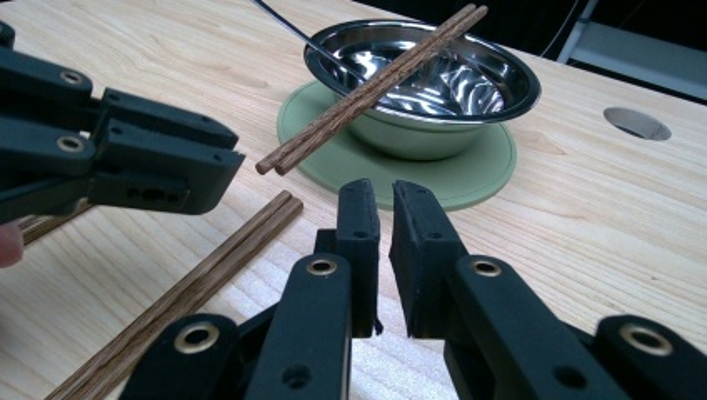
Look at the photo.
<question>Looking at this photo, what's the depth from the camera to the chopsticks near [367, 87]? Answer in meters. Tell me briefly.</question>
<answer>About 0.169 metres.</answer>
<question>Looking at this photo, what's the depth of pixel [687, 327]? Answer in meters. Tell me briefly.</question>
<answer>About 0.161 metres.</answer>
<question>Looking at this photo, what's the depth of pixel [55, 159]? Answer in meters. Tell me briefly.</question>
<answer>About 0.083 metres.</answer>
